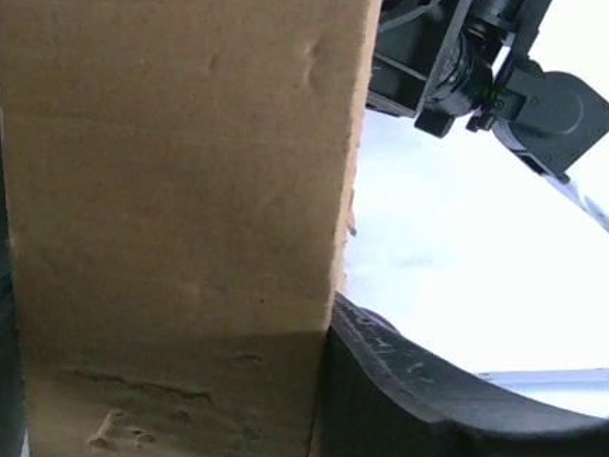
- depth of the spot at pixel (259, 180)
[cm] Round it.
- about 10 cm
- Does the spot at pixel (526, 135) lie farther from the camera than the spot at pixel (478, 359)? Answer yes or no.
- no
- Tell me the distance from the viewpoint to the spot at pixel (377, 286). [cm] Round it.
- about 80 cm
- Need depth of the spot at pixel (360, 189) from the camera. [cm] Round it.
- about 75 cm
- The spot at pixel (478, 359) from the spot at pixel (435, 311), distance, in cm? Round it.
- about 8 cm
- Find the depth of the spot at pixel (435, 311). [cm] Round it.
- about 80 cm
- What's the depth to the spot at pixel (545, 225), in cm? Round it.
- about 74 cm
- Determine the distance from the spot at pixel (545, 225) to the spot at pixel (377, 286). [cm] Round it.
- about 20 cm
